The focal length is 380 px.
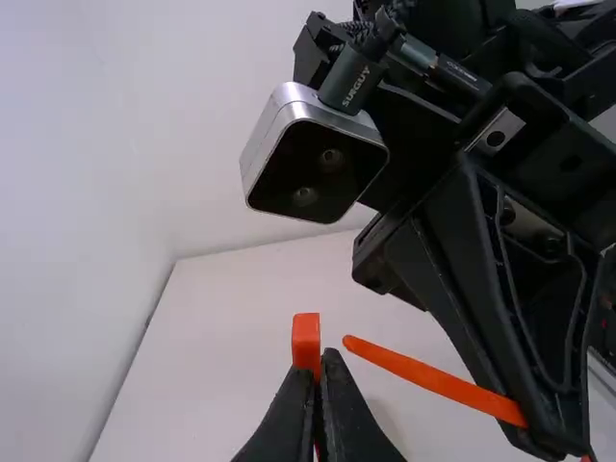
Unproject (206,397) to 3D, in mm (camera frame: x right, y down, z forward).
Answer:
(-164, 242, 558)

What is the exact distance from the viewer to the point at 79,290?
562 millimetres

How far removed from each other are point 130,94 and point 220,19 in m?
0.243

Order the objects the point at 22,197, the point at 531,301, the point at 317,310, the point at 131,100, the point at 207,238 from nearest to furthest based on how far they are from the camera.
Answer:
the point at 531,301 < the point at 22,197 < the point at 317,310 < the point at 131,100 < the point at 207,238

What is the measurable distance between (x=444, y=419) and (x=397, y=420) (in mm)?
59

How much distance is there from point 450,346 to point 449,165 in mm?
505

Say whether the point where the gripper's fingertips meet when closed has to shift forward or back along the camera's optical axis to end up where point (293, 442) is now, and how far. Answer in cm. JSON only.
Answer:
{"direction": "back", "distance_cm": 3.9}

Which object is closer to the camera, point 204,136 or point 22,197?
point 22,197

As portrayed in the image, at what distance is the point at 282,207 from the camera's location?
0.455ft

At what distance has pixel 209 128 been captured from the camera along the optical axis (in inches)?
32.92

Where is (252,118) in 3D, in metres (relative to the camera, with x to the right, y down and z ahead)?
(-0.142, -0.259, 0.838)

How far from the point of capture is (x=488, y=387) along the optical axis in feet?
0.321

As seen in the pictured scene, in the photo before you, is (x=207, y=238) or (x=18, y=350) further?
(x=207, y=238)

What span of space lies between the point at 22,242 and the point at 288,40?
0.597 meters

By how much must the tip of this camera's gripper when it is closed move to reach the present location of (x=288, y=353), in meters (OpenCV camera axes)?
(-0.046, 0.160, 0.519)

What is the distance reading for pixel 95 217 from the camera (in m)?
0.641

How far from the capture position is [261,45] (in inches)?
30.47

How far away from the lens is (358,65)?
11.6 centimetres

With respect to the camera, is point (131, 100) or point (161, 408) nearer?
point (161, 408)

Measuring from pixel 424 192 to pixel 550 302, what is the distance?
0.056 meters

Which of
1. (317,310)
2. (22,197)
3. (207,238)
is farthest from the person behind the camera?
(207,238)

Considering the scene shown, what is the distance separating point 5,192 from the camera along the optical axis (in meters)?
0.455

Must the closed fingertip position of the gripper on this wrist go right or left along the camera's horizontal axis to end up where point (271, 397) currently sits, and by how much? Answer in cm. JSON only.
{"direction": "left", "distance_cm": 6.5}

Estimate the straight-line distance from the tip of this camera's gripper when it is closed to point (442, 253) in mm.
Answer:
60

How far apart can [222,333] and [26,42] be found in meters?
0.545

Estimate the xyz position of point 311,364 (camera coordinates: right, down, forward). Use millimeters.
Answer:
(-1, 26, 76)

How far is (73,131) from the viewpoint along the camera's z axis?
622 mm
